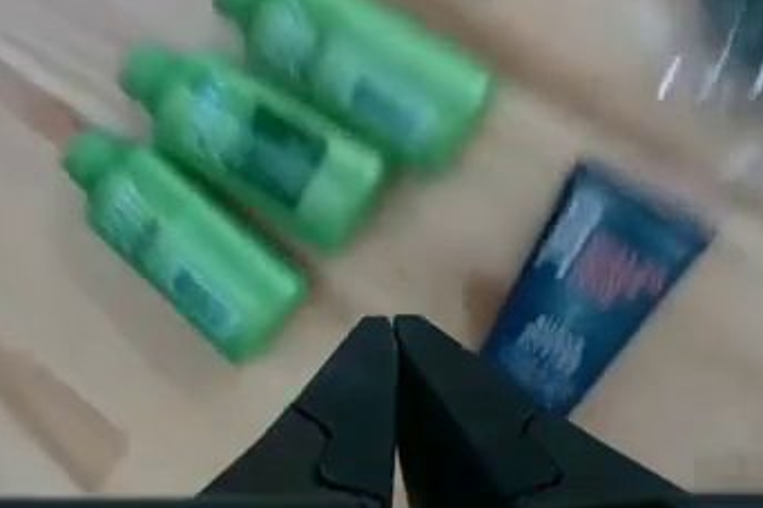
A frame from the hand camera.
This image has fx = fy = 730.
Query: How far is the green bottle @ <233, 286> from where the picture was taken? Reply in plain English.
Result: I'd say 23.5 cm.
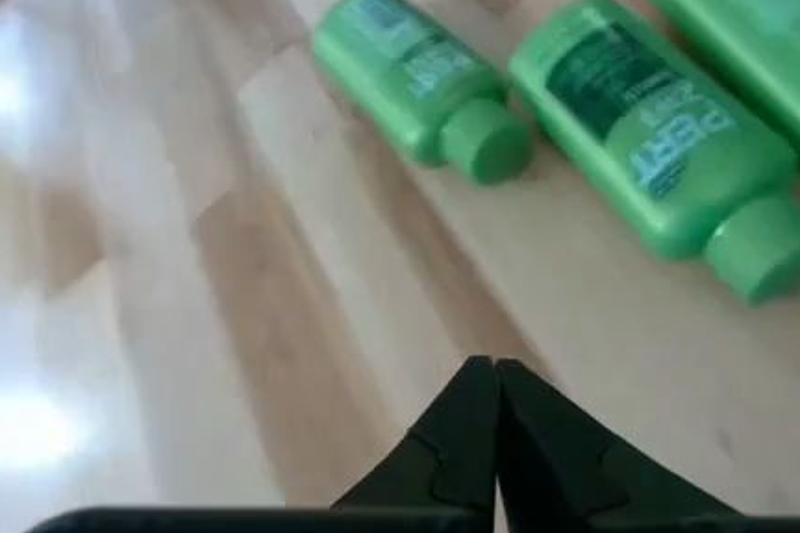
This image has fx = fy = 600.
Query: How far is the bright green bottle @ <423, 84> from where the picture was taken? Reply in plain English.
Result: I'd say 18.2 cm.
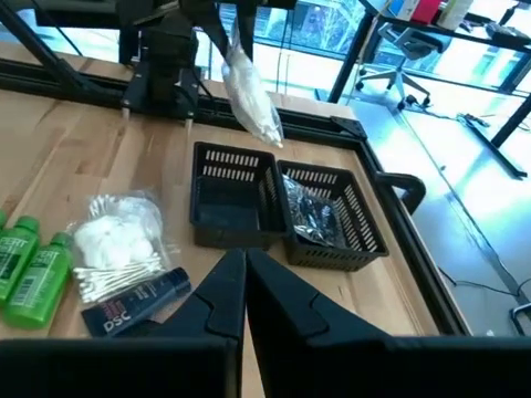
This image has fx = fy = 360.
Query: How far is the bright green bottle @ <29, 310> from where the picture was taken? Reply in plain English.
Result: I'd say 30.6 cm.
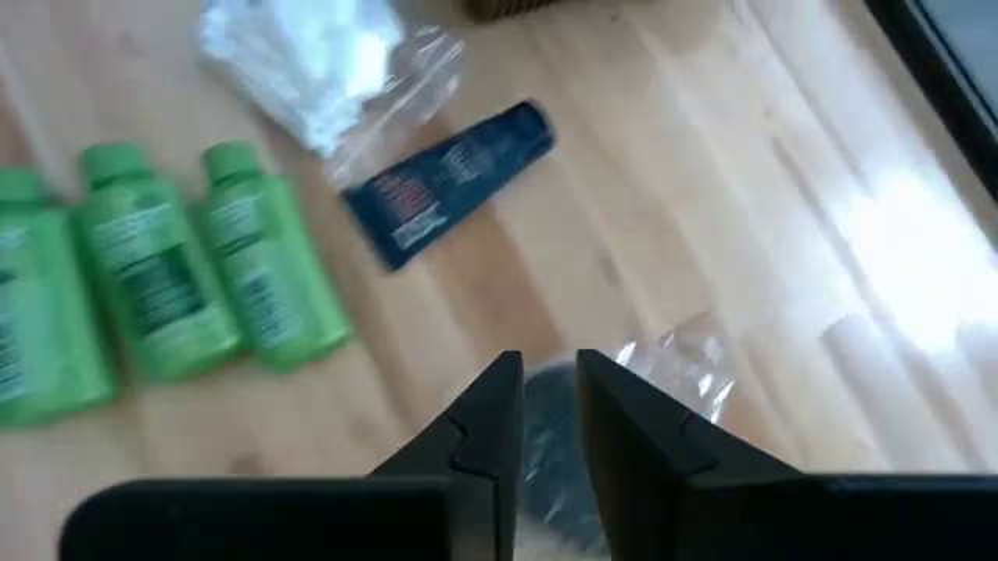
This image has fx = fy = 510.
Query: How far is the green bottle @ <289, 309> from where the picture was taken? Reply in plain English.
Result: I'd say 20.0 cm.
